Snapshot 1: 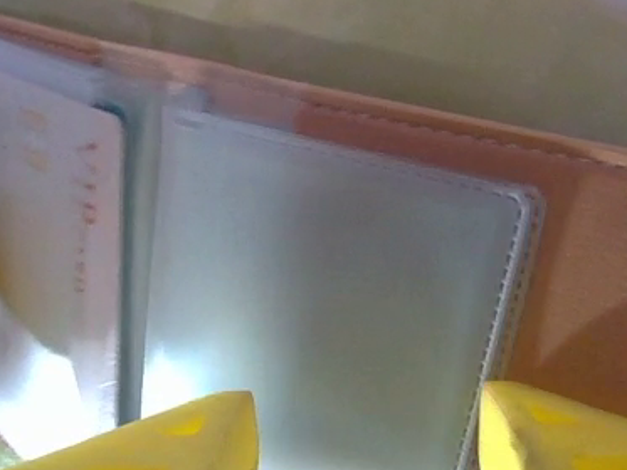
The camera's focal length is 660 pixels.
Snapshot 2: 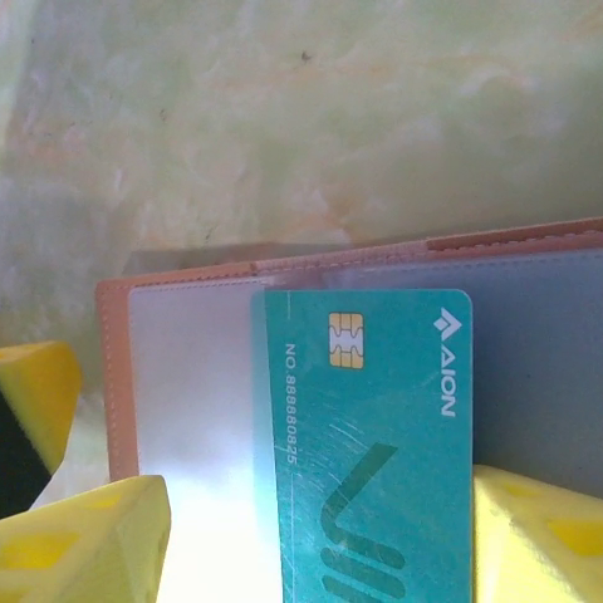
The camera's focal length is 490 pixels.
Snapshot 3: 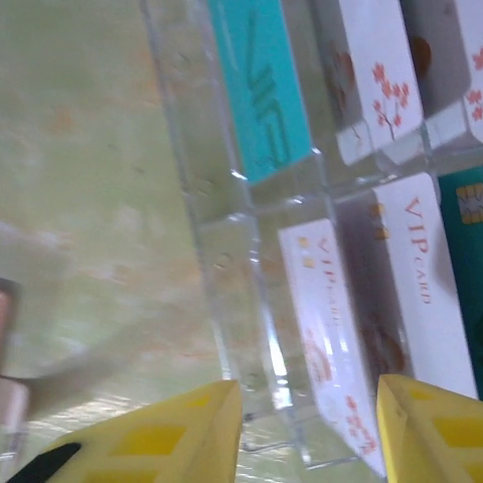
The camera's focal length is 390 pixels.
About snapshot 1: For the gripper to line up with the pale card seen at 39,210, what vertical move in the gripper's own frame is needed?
Up: 0.6 centimeters
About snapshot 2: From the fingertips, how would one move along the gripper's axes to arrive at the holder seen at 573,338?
Right: 4.6 centimeters / up: 3.0 centimeters / forward: 0.6 centimeters
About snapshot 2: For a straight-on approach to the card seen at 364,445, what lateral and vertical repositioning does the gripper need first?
Right: 1.0 centimeters / up: 1.0 centimeters
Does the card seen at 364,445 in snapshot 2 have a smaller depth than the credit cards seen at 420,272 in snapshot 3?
Yes
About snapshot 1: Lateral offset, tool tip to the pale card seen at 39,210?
Left: 6.7 centimeters
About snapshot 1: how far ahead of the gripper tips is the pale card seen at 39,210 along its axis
Approximately 4.8 centimeters
